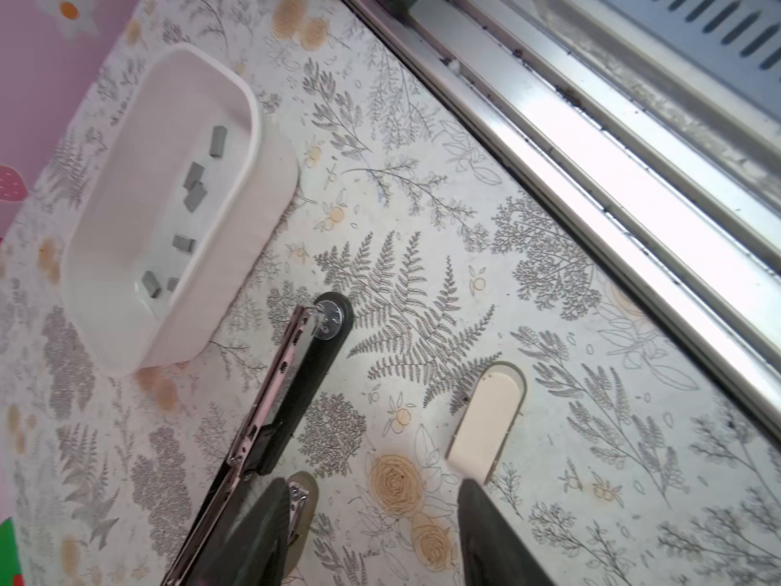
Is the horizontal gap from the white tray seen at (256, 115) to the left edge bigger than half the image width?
No
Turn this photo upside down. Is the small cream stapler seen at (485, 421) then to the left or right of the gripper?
Left
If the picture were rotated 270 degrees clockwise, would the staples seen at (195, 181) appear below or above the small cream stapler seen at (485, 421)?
Below
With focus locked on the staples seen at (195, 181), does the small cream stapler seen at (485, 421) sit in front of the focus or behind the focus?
In front of the focus
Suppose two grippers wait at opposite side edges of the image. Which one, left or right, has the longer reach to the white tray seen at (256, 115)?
Right
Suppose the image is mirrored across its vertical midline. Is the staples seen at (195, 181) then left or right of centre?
Right
